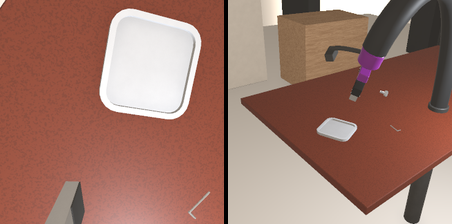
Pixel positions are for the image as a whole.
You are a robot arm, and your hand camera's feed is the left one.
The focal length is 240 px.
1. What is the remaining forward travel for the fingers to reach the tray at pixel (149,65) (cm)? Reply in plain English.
Only counting the approach direction, the tray at pixel (149,65) is forward of the fingertip plane by 21.5 centimetres.
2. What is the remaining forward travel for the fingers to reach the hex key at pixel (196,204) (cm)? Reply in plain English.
Only counting the approach direction, the hex key at pixel (196,204) is forward of the fingertip plane by 17.0 centimetres.
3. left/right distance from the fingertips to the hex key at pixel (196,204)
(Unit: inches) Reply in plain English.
The TCP must translate sideways to align with the hex key at pixel (196,204), by 2.8 inches to the right.
